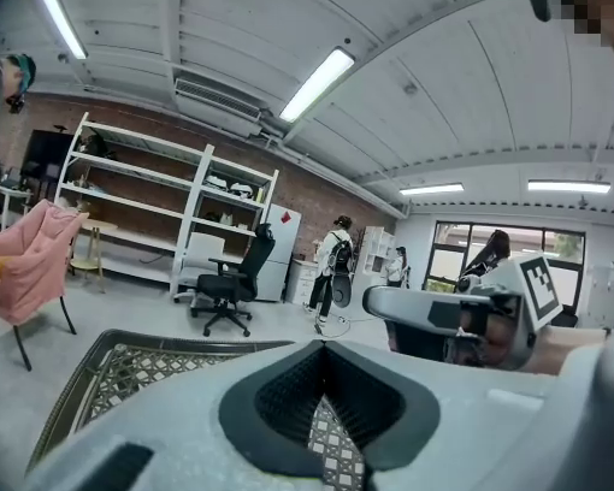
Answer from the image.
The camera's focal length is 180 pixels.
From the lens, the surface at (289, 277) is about 333.6 cm away.
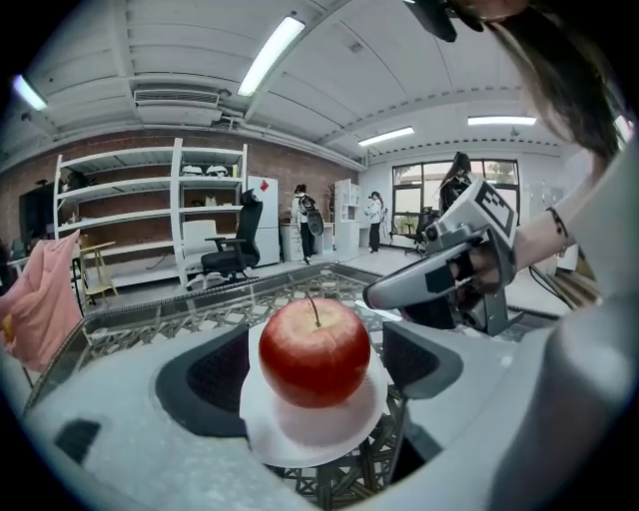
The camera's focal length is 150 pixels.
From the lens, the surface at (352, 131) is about 259.6 cm away.
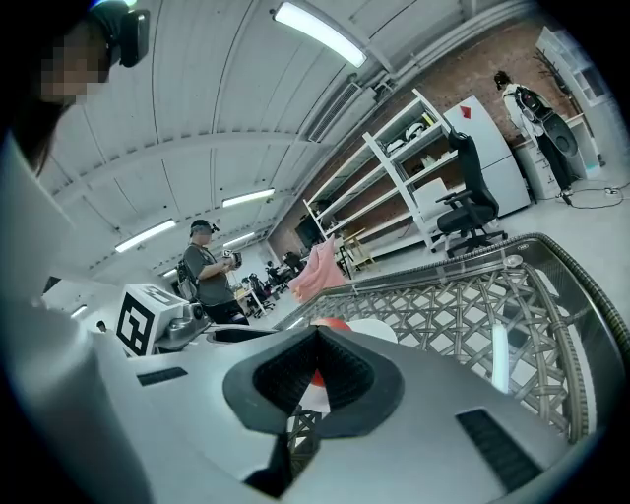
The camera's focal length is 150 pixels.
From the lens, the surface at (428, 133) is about 132.8 cm away.
